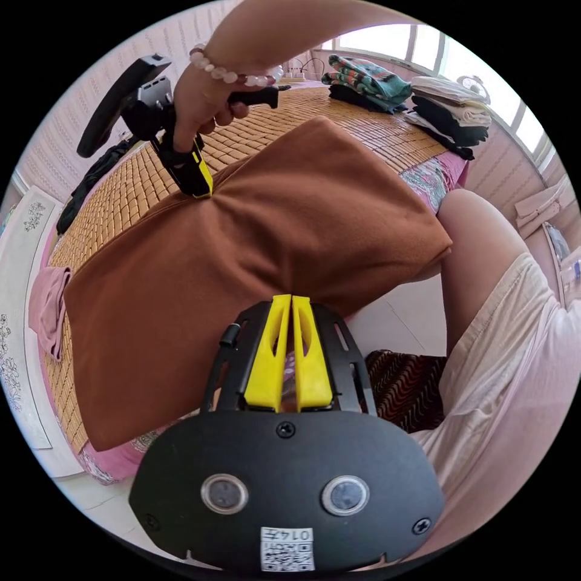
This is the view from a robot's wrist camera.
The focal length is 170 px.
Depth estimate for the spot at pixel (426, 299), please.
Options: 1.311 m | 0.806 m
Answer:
0.806 m
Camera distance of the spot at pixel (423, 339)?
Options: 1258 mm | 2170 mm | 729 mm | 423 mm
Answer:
729 mm
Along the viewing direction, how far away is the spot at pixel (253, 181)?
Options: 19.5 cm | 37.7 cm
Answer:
19.5 cm
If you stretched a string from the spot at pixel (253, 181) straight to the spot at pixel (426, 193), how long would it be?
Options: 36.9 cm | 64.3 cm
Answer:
36.9 cm
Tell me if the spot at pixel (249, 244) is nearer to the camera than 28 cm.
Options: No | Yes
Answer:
Yes
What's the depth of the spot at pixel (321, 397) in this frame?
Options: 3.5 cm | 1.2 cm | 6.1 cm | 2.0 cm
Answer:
6.1 cm
